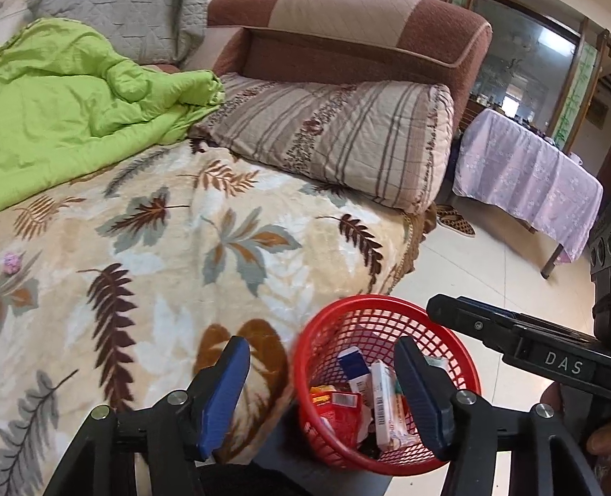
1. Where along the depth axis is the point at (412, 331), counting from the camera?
33.1 centimeters.
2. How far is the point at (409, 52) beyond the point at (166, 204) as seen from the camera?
9.3 centimeters.
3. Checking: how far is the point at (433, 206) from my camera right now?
61.2 centimeters.
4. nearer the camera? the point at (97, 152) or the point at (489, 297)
The point at (97, 152).
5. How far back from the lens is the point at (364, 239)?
43.8 centimeters.
